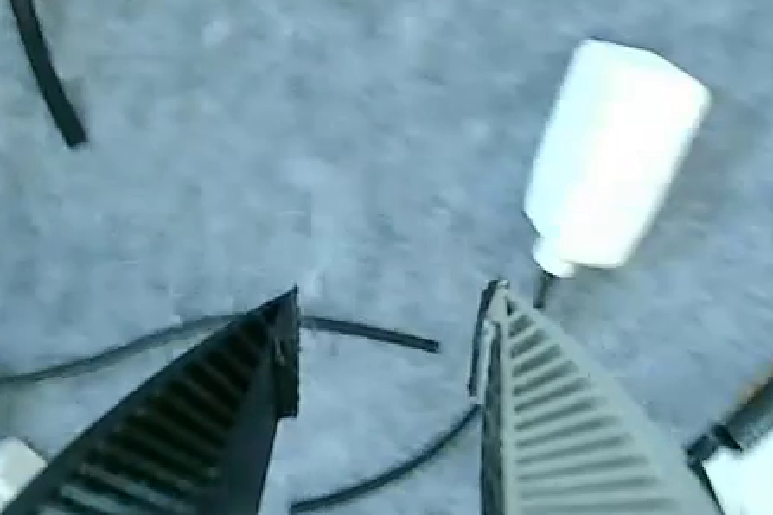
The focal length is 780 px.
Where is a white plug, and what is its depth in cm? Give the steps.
Position in the image: (613, 168)
Edges: (544, 134), (667, 194)
Apparent size = sqrt((667 - 544)^2 + (194 - 134)^2) = 137 px
True size: about 3.2 cm
Depth = focal length * true size / apparent size = 780 * 3.2 / 137 = 18.2 cm
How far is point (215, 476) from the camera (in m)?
0.093
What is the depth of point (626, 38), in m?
0.186
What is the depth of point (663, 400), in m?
0.236
